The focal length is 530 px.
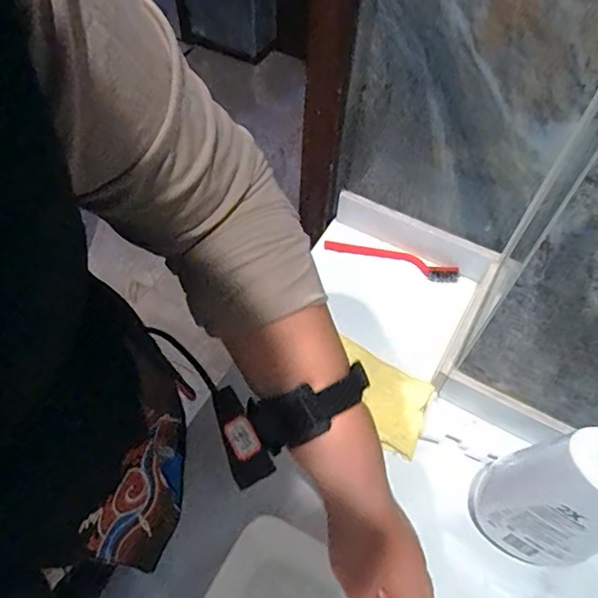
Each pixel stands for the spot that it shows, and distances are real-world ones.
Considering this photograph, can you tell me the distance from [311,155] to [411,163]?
0.118 meters

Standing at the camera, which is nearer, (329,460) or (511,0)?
(329,460)

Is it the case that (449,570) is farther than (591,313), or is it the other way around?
(449,570)

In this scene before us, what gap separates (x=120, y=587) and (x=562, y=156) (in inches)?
21.49

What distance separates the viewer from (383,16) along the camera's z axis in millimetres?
465

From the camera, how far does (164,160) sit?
0.946 feet

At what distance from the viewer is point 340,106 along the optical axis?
555 millimetres

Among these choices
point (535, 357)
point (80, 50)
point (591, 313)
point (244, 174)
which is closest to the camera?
point (80, 50)

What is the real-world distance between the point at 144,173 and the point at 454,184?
1.260 ft

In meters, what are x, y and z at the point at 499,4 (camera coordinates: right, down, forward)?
(0.160, -0.235, 0.418)

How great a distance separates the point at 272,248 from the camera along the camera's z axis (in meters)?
0.351

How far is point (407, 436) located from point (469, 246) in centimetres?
23.4

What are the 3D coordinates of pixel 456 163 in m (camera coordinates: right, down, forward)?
(0.164, -0.141, 0.548)

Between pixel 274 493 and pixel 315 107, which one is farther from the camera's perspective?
pixel 315 107

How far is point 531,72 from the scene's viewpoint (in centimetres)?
44.6

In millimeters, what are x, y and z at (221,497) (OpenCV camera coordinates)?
(-73, 186, 491)

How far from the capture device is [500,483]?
1.385ft

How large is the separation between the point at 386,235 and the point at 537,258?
300 mm

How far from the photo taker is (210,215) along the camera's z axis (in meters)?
0.339

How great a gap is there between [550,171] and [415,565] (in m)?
0.371

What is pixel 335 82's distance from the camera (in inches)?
21.01

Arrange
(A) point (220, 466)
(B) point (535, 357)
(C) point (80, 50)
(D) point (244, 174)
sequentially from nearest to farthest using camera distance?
(C) point (80, 50), (D) point (244, 174), (B) point (535, 357), (A) point (220, 466)

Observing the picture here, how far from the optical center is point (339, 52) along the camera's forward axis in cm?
51.0
